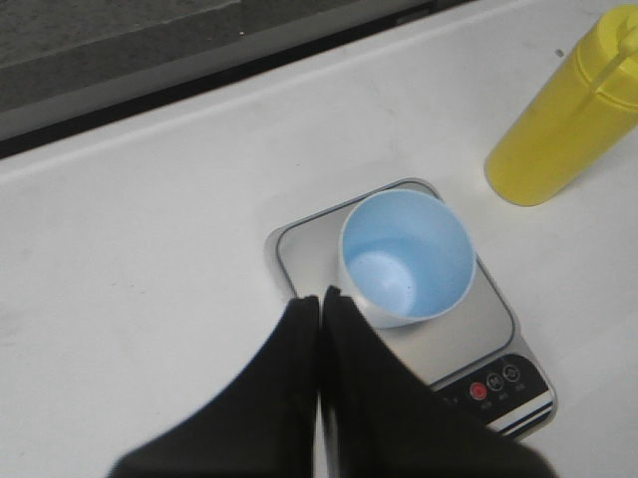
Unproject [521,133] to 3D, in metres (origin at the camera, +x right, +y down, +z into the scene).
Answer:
(0.151, -0.062, 0.368)

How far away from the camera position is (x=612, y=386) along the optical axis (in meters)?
0.367

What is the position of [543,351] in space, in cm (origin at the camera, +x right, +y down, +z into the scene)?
(16.9, 10.1, 37.2)

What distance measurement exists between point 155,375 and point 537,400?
0.867ft

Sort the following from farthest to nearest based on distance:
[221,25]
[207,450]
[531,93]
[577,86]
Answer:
[531,93] → [221,25] → [577,86] → [207,450]

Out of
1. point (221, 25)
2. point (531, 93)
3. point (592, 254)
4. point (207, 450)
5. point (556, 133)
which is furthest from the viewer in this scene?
point (531, 93)

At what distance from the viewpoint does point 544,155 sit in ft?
1.160

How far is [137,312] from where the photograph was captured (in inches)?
13.90

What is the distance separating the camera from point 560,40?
0.503 metres

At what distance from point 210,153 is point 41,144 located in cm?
13.5

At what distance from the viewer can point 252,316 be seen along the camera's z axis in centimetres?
36.0

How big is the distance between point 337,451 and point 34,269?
343 millimetres

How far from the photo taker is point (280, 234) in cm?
34.9

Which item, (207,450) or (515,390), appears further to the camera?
(515,390)

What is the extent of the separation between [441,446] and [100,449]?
322 millimetres

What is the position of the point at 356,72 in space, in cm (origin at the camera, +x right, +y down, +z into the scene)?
(3.4, -13.6, 46.0)

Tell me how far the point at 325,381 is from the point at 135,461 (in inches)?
2.06

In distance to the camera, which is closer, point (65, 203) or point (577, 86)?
point (577, 86)

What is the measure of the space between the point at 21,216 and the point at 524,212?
0.402 meters

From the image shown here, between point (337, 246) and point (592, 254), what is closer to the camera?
point (337, 246)

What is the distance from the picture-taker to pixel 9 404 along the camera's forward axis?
0.321 metres

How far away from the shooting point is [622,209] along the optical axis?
1.410 feet

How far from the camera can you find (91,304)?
35.2 cm
